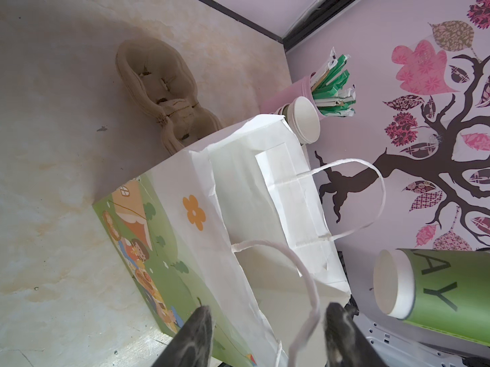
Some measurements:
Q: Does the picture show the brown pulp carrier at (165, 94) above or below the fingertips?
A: above
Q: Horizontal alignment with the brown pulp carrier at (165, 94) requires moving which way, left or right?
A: left
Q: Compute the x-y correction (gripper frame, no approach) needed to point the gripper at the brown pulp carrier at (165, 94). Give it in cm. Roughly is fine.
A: left: 17 cm, then up: 5 cm
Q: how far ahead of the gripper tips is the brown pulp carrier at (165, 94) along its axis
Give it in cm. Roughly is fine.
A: ~36 cm
